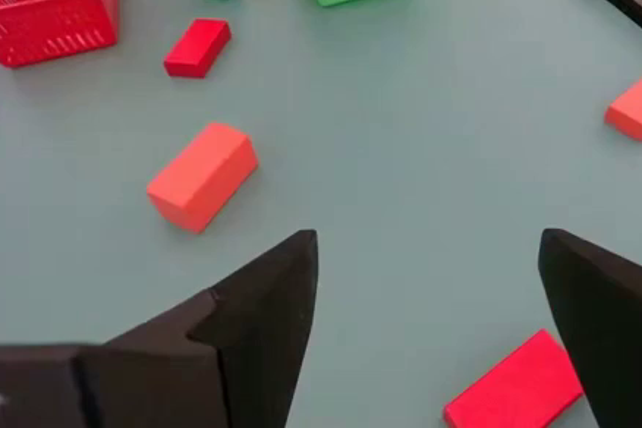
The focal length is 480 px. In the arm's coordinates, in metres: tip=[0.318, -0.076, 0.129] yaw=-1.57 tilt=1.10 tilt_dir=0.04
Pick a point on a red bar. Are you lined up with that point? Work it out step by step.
Red bar: at (521, 384)
Where the gripper would land if lowered vertically: (425, 412)
Error right in the image ≈ 0.041 m
Error up in the image ≈ 0.008 m
Image right, in the arm's axes = (cos(yaw), sin(yaw)) = (cos(-1.57), sin(-1.57)) = (0.001, -1.000)
Image up, in the arm's axes = (-sin(yaw), cos(yaw)) = (1.000, 0.001)
Move = error right × image right + error up × image up = 0.041 × (0.001, -1.000) + 0.008 × (1.000, 0.001) = (0.008, -0.041) m
Goal = tip + move = (0.318, -0.076) + (0.008, -0.041) = (0.326, -0.117) m
Length of the move = √(0.008² + (-0.041)²) = 0.042 m
Lined up (within 0.02 m)? 0.042 ≥ 0.02, so no
